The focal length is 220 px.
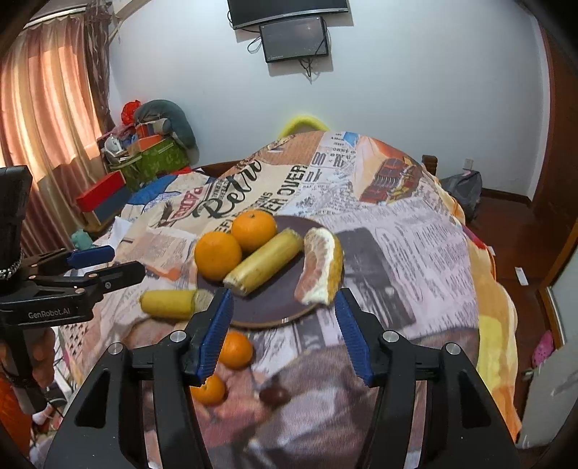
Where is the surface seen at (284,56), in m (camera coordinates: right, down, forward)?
(0.014, -1.108, 1.014)

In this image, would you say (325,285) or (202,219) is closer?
(325,285)

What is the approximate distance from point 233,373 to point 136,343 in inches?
5.40

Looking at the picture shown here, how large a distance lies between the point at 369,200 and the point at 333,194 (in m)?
0.069

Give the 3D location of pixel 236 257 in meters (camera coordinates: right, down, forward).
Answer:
(-0.057, 0.022, 0.275)

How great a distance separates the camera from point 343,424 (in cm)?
13.4

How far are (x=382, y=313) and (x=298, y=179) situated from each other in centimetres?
39.4

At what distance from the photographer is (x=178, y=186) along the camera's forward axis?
0.990 meters

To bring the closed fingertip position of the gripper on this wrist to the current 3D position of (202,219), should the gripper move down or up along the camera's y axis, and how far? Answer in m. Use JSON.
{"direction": "up", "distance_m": 0.077}

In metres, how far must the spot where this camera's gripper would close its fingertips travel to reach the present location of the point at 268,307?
0.126

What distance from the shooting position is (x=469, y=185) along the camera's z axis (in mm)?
1008

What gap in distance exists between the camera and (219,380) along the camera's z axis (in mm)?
172

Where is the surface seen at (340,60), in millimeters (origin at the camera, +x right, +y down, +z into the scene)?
(356, -1106, 1020)

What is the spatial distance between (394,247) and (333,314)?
138 mm

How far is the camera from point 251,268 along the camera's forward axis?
25.9 centimetres

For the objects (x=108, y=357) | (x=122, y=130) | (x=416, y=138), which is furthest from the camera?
(x=122, y=130)

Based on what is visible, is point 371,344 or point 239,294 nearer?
point 371,344

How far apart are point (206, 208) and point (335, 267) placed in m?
0.323

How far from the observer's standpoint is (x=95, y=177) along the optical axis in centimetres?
126.8

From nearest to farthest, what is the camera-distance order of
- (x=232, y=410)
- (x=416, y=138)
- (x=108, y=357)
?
1. (x=108, y=357)
2. (x=232, y=410)
3. (x=416, y=138)

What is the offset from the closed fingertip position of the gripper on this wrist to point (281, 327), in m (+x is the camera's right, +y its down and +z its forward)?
(-0.002, 0.056, 0.094)

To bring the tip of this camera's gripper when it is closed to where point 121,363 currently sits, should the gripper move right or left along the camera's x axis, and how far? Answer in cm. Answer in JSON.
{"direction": "left", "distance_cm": 5.7}

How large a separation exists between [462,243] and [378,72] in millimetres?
1309

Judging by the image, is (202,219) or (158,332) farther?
(202,219)

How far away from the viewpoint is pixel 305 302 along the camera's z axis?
0.235m

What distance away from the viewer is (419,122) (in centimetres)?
113.5

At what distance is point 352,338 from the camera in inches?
3.32
